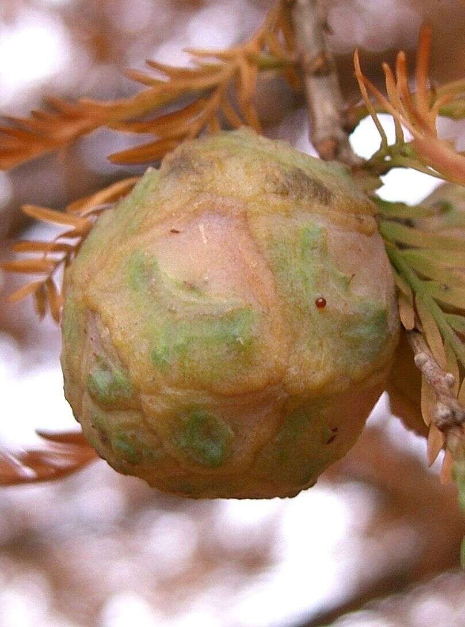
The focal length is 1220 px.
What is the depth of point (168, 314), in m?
0.085
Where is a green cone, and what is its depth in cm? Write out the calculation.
Location: (229, 321)
Endpoints: (169, 491), (292, 150)
Apparent size = sqrt((292 - 169)**2 + (491 - 150)**2) = 363 px
Real size ~ 2.6 cm
Depth = focal length * real size / apparent size = 1220 * 2.6 / 363 = 8.7 cm
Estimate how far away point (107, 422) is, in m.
0.089
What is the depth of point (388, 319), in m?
0.089
